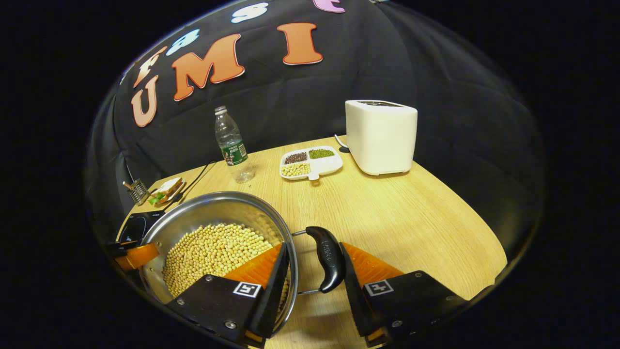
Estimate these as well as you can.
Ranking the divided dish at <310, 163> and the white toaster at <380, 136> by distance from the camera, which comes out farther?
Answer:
Farther: the divided dish
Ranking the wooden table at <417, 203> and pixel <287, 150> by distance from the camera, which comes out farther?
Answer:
Farther: pixel <287, 150>
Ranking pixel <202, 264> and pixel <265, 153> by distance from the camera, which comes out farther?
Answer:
Farther: pixel <265, 153>
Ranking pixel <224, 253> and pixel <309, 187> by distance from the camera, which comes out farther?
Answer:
Farther: pixel <309, 187>
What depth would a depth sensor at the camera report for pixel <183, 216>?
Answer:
0.188 metres.
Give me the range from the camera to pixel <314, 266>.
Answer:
0.164 metres, roughly.
